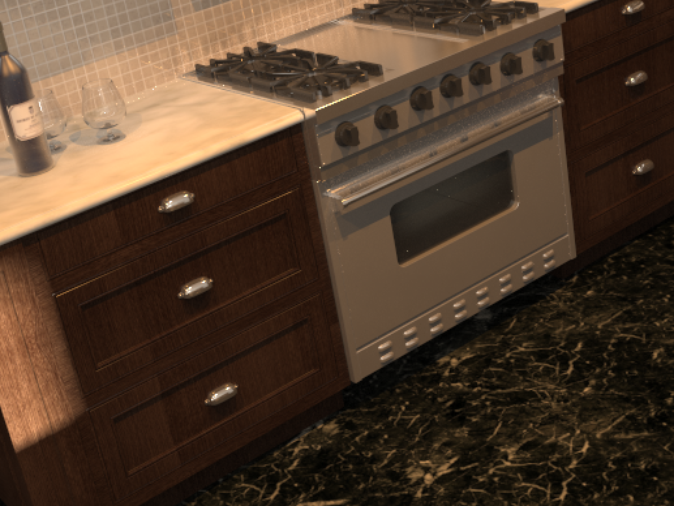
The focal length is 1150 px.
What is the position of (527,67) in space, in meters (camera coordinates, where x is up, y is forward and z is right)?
(0.53, 3.26, 0.54)

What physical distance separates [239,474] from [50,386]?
666 mm

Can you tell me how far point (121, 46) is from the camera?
320 cm

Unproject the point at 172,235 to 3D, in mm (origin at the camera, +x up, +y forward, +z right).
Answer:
(43, 2747, -393)

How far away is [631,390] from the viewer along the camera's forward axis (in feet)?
10.3

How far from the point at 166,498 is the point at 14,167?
930mm

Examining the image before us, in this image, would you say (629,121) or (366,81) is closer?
(366,81)

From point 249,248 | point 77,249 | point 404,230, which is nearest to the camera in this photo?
point 77,249

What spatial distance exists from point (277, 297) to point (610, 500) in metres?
0.95

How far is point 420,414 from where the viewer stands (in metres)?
3.20

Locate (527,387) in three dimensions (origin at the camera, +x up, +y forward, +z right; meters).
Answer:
(-0.37, 3.23, 0.53)

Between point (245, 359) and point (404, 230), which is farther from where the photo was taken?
point (404, 230)

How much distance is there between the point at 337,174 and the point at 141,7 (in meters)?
0.78

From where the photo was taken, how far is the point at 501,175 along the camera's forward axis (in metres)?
3.38

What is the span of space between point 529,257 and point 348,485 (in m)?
0.97

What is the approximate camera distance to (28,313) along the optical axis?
8.39 ft

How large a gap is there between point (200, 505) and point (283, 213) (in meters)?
0.78

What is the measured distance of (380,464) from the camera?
3029 mm

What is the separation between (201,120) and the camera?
2.93 m

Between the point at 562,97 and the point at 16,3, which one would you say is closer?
the point at 16,3

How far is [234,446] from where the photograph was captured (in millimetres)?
3023

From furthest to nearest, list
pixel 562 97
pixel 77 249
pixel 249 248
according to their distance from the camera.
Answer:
pixel 562 97 → pixel 249 248 → pixel 77 249

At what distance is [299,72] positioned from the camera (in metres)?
3.05
